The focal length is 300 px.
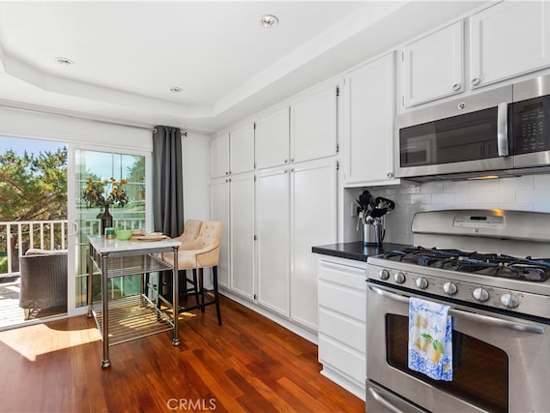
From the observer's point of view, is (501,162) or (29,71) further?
(29,71)

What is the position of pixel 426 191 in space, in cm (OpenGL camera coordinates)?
(114, 12, -223)

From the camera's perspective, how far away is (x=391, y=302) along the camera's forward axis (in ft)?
5.50

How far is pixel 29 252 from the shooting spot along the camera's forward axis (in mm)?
3598

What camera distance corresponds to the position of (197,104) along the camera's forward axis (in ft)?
11.9

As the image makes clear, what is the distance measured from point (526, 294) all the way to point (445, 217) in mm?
899

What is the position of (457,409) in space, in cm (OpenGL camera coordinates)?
(86, -96, -141)

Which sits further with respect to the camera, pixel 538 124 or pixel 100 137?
pixel 100 137

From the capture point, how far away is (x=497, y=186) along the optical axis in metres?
1.88

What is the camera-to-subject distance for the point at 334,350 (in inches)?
83.1

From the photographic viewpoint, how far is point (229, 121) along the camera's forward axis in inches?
149

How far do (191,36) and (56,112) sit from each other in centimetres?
215

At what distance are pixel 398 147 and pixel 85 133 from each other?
11.4ft

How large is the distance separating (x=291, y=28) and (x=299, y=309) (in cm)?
235

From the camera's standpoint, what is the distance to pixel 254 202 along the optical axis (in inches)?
137

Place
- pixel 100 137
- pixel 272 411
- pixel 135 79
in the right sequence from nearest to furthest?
pixel 272 411
pixel 135 79
pixel 100 137

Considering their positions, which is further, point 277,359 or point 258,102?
point 258,102

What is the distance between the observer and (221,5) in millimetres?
1845

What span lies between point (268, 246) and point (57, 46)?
251 cm

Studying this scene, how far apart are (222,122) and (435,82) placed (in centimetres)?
261

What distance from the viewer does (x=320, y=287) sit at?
2.23 m

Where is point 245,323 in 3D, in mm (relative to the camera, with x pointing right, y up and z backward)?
(-320, -1245, -3158)

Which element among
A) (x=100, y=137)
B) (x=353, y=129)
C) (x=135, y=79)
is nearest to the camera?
(x=353, y=129)
